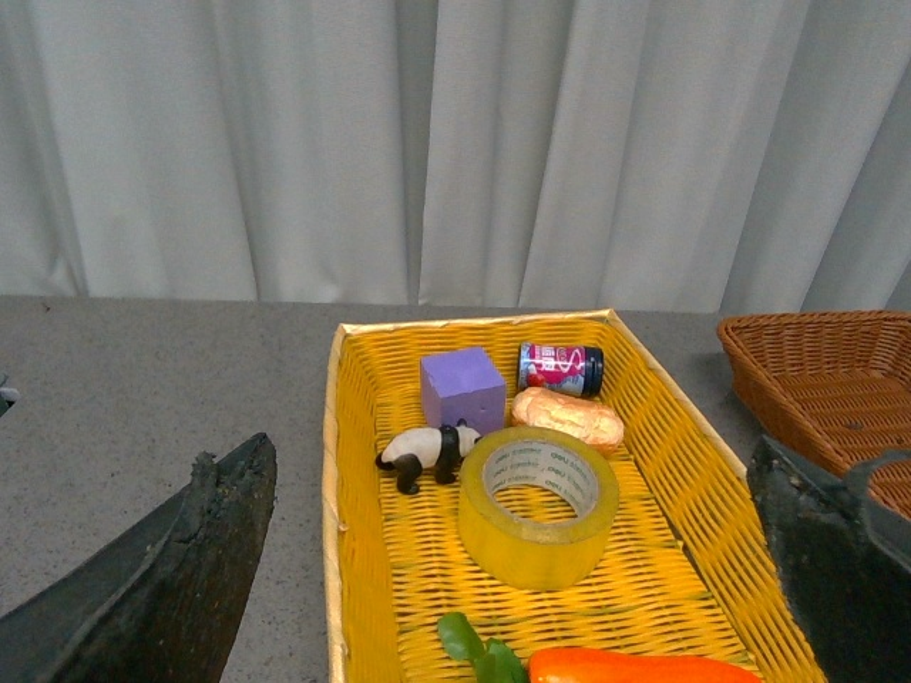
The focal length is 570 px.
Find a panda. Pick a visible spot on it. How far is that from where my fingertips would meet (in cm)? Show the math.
Where the fingertips would meet: at (512, 453), depth ≈ 10.2 cm
Panda: at (419, 448), depth ≈ 43.2 cm
Forward = object depth - fingertip depth = 43.2 - 10.2 = 33.0 cm
Right of the fingertips ≈ -3.7 cm
Down from the fingertips ≈ 5.7 cm
Distance = √(forward² + right² + down²) = √(33.0² + (-3.7)² + 5.7²) = 33.7 cm
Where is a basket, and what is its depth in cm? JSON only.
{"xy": [685, 582], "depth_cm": 39.0}
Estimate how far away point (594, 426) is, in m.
0.457
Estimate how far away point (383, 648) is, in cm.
31.6
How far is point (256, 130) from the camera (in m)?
0.602
